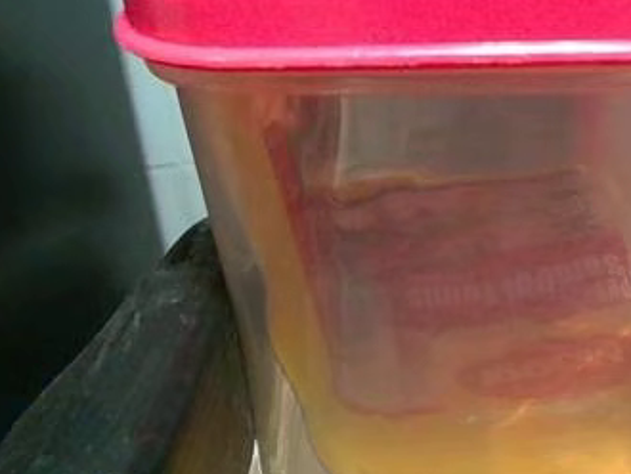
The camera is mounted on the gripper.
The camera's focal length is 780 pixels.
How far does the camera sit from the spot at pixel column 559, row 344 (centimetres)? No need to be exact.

Roughly 8 centimetres from the viewpoint.

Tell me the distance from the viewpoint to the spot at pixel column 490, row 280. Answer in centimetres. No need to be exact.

Roughly 7 centimetres from the viewpoint.

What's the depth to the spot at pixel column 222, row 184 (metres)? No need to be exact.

I'd estimate 0.07 metres.

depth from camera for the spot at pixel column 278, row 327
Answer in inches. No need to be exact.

Estimated at 3 inches.

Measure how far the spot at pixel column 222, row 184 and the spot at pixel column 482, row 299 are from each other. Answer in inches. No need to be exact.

About 1 inch apart.

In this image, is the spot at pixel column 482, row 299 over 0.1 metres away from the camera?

no

